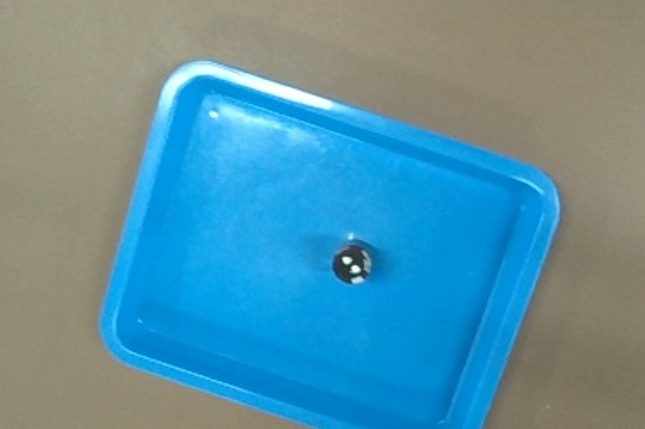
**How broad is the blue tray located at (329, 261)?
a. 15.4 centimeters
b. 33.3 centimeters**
b. 33.3 centimeters

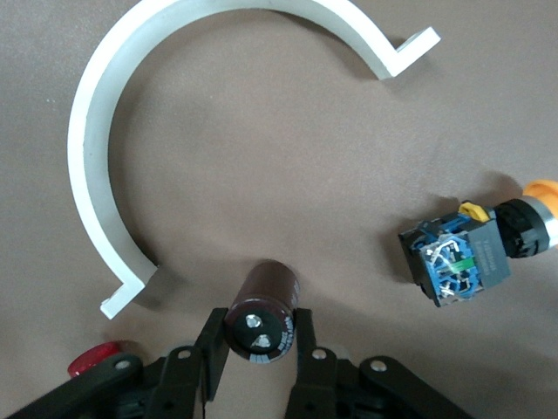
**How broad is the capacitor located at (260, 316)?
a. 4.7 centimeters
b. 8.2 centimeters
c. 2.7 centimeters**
c. 2.7 centimeters

